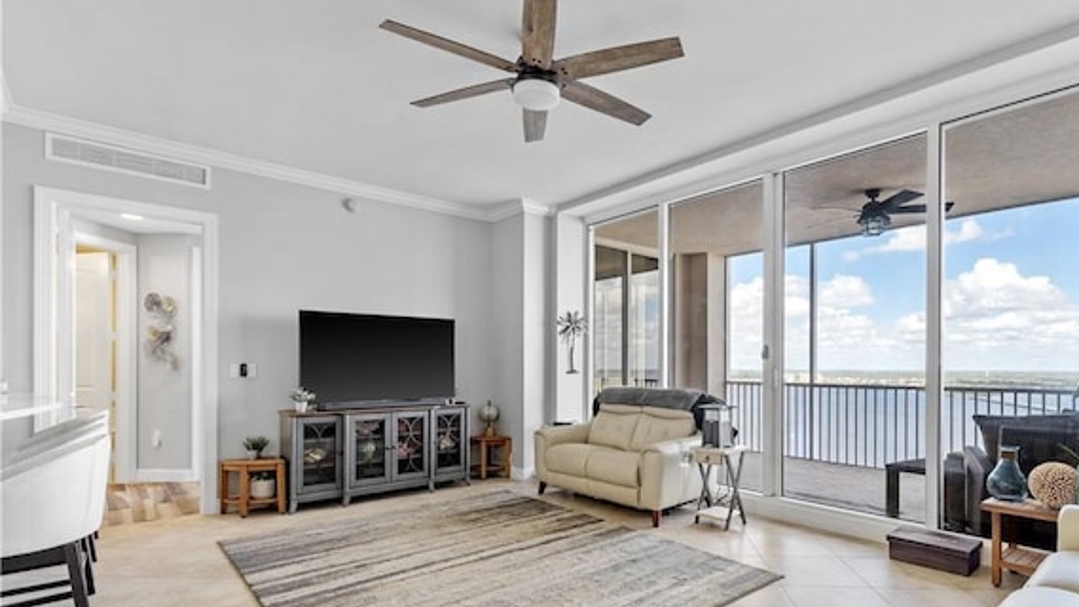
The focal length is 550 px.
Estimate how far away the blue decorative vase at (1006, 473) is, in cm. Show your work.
Opposite edges: (1006, 445), (1006, 501)
True span ≈ 29.1 cm
Span in the image = 501 - 445 = 56 px
Depth = focal length × true span / span in the image = 550 × 29.1 / 56 = 285.8 cm
